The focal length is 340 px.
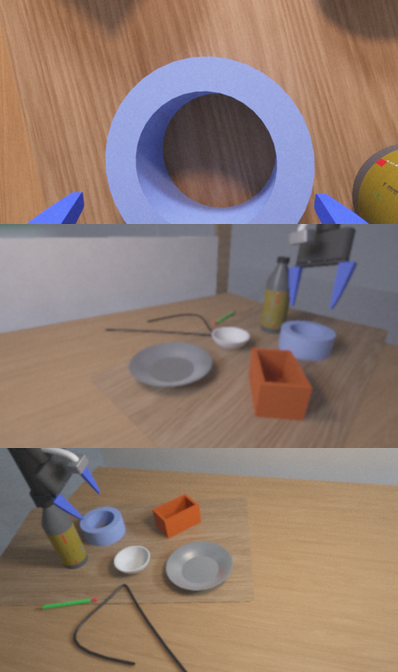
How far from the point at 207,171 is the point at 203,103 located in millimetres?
45

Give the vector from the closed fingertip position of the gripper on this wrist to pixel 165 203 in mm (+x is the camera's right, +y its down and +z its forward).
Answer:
(-20, 21, 73)

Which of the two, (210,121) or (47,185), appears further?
(47,185)

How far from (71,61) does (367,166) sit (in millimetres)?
208

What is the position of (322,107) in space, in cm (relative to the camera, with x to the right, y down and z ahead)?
(7.7, -0.3, 21.5)

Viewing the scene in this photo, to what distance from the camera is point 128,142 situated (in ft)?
0.62

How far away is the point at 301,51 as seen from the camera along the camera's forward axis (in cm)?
21.6

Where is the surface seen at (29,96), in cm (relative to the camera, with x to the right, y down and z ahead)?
(-12.6, -1.1, 25.7)

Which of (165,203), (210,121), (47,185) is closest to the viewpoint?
(165,203)

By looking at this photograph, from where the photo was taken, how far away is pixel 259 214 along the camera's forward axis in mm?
177

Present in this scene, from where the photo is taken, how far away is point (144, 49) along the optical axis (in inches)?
9.34

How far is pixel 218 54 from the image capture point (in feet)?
0.74

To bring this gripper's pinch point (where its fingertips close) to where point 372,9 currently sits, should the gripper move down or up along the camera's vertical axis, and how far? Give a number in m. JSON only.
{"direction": "up", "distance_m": 0.094}

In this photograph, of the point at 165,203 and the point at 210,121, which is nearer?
the point at 165,203

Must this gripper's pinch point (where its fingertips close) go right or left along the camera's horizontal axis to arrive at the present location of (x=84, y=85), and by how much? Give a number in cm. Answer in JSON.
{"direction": "left", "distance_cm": 8.2}

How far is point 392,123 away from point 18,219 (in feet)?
0.89

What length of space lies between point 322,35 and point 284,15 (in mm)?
27

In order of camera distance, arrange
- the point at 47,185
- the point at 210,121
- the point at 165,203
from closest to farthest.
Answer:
the point at 165,203
the point at 210,121
the point at 47,185

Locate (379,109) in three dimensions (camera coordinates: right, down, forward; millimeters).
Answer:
(109, -2, 208)

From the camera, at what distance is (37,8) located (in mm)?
253

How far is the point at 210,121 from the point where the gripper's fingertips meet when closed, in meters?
0.10

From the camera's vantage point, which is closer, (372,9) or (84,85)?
(372,9)

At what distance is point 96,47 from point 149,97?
0.08 metres

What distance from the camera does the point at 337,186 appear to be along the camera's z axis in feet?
0.70

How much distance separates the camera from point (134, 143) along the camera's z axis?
0.19 metres

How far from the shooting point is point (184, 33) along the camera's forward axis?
0.23 m

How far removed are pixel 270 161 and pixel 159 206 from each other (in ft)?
0.25
